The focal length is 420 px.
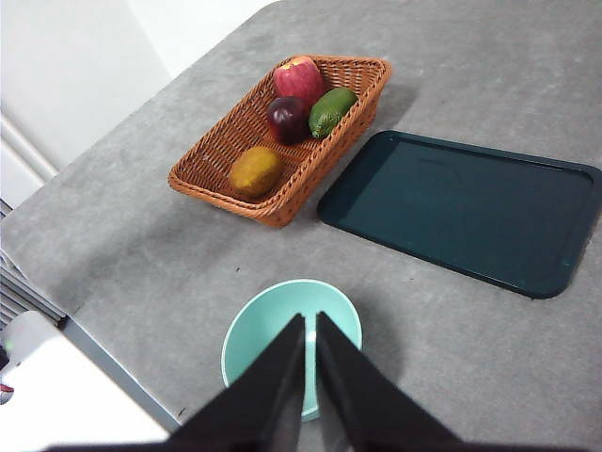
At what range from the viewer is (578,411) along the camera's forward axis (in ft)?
0.99

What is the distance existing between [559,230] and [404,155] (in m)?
0.19

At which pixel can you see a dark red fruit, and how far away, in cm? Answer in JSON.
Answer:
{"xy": [287, 117], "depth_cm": 55.2}

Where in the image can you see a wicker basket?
[283, 154]

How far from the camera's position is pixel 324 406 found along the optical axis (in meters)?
0.10

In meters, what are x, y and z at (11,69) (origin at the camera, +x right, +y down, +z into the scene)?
(-0.821, -0.431, 1.171)

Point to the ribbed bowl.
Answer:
(283,324)

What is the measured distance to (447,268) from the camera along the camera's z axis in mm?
407

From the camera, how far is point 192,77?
0.85m

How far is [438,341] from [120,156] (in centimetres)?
60.8

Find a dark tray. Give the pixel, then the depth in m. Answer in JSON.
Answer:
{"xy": [460, 210], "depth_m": 0.442}

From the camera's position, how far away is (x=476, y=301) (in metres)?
0.38

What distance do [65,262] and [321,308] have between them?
403mm

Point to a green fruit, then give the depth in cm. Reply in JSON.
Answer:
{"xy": [330, 111], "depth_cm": 53.4}

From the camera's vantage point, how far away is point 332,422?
0.09 m

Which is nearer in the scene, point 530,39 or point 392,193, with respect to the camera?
point 392,193

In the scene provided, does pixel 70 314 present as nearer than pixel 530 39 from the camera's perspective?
Yes

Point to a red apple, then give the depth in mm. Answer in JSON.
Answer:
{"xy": [298, 79], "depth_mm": 582}

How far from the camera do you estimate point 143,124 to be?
783mm

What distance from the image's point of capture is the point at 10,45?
45.11 inches

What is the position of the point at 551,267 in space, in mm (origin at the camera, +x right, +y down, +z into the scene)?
(212, 38, 372)

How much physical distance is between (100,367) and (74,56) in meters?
1.14

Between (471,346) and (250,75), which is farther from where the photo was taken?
(250,75)
